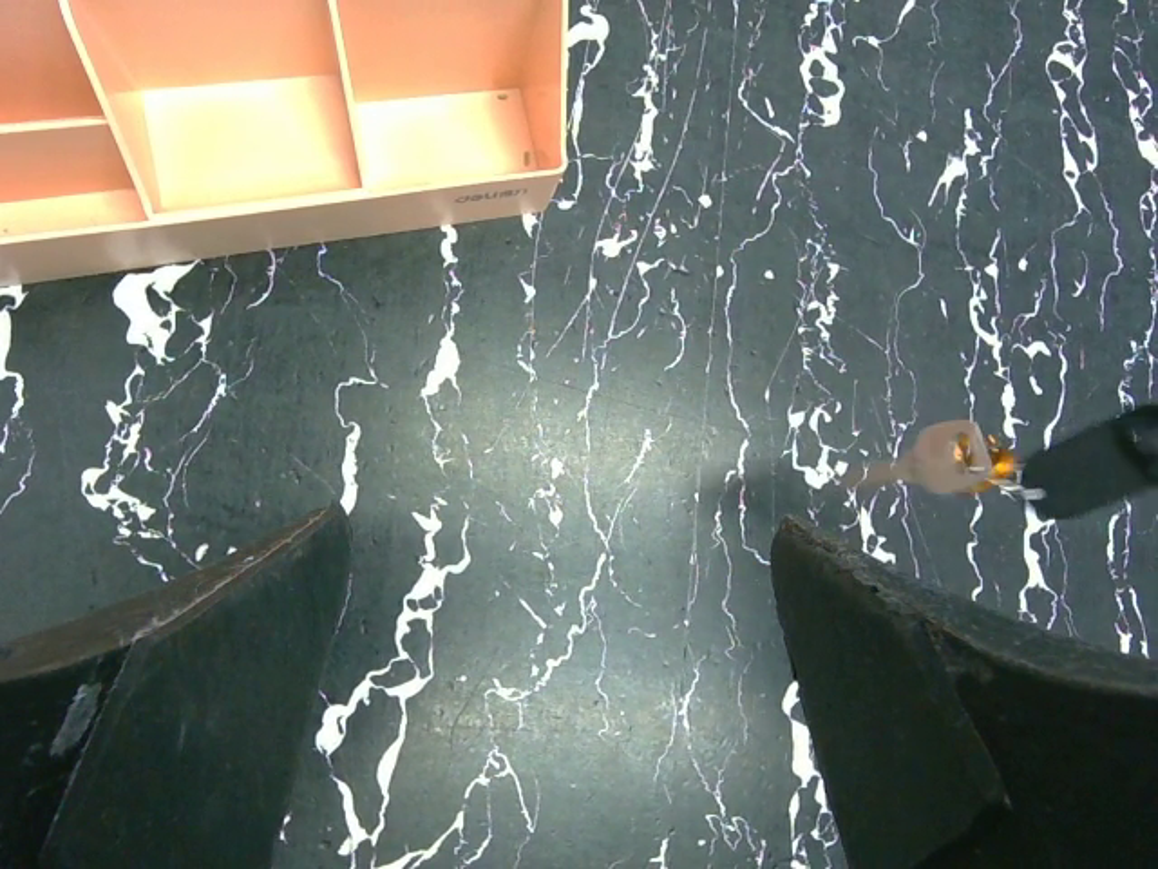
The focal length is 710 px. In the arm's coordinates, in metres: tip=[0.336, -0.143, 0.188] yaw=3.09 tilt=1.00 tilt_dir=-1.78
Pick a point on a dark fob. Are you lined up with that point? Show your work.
Dark fob: at (1108, 462)
Going straight down, the gripper lands at: (475, 522)
Offset right in the picture ≈ 0.163 m
Offset up in the picture ≈ 0.017 m
Picture right, in the arm's axes = (cos(yaw), sin(yaw)) = (cos(3.09), sin(3.09)) = (-0.999, 0.052)
Picture up, in the arm's axes = (-sin(yaw), cos(yaw)) = (-0.052, -0.999)
Move = offset right × picture right + offset up × picture up = 0.163 × (-0.999, 0.052) + 0.017 × (-0.052, -0.999) = (-0.164, -0.009) m
Goal = tip + move = (0.336, -0.143) + (-0.164, -0.009) = (0.172, -0.152) m
Length of the move = √((-0.164)² + (-0.009)²) = 0.164 m
Lined up (within 0.02 m)? 0.164 ≥ 0.02, so no
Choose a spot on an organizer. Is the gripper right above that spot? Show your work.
Organizer: at (174, 131)
Going straight down, the gripper lands at: (475, 522)
Offset right in the picture ≈ -0.126 m
Offset up in the picture ≈ 0.155 m
Picture right, in the arm's axes = (cos(yaw), sin(yaw)) = (cos(3.09), sin(3.09)) = (-0.999, 0.052)
Picture up, in the arm's axes = (-sin(yaw), cos(yaw)) = (-0.052, -0.999)
Move = offset right × picture right + offset up × picture up = -0.126 × (-0.999, 0.052) + 0.155 × (-0.052, -0.999) = (0.118, -0.161) m
Goal = tip + move = (0.336, -0.143) + (0.118, -0.161) = (0.454, -0.304) m
Length of the move = √(0.118² + (-0.161)²) = 0.200 m
Lined up (within 0.02 m)? 0.200 ≥ 0.02, so no
